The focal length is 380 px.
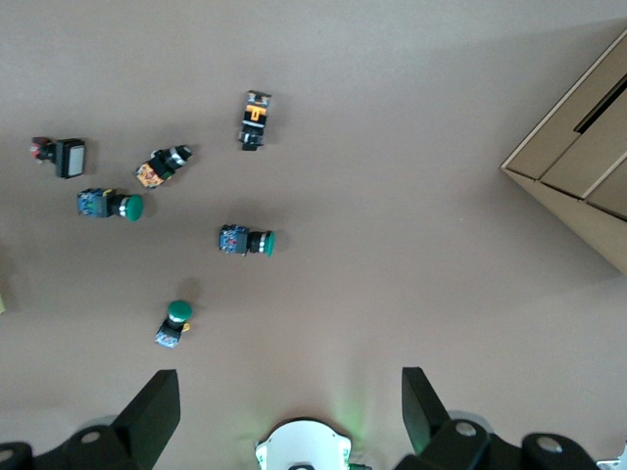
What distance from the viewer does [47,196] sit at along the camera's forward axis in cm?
54.3

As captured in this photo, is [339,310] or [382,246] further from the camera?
[339,310]

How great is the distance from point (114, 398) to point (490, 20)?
85.6 centimetres

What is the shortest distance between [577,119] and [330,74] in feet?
1.036

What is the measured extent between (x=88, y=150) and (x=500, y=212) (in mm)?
607

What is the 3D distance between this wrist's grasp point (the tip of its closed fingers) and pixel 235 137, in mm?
420

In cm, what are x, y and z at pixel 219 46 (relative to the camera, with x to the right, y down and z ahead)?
(-12.2, -24.1, 47.8)

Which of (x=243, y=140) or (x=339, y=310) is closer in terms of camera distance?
(x=243, y=140)

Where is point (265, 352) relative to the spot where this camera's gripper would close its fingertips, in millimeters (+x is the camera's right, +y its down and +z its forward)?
(-79, 145, 503)

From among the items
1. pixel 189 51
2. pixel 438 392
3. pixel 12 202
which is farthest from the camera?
pixel 438 392

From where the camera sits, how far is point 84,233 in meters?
0.568

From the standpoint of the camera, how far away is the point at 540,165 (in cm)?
48.1

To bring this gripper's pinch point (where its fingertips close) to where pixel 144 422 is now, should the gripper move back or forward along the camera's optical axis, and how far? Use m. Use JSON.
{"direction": "back", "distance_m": 0.045}

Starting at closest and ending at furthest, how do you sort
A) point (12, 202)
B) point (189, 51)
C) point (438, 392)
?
point (189, 51)
point (12, 202)
point (438, 392)

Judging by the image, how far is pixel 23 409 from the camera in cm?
69.8

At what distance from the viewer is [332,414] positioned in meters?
0.730

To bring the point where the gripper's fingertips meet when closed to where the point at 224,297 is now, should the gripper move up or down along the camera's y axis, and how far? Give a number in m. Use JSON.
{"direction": "down", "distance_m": 0.039}

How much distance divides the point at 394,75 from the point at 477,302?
394mm

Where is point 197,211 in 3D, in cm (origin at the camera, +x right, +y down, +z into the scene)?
(-17.5, -3.8, 56.1)

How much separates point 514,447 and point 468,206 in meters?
0.514

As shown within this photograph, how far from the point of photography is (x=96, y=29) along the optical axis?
465 mm

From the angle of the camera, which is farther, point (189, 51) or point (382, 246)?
point (382, 246)

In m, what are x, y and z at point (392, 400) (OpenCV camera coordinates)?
(0.146, 0.315, 0.722)

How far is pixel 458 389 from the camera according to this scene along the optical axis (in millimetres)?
717

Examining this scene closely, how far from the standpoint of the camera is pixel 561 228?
59.5 centimetres

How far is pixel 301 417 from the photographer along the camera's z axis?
72.9cm

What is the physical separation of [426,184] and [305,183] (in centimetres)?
17.9
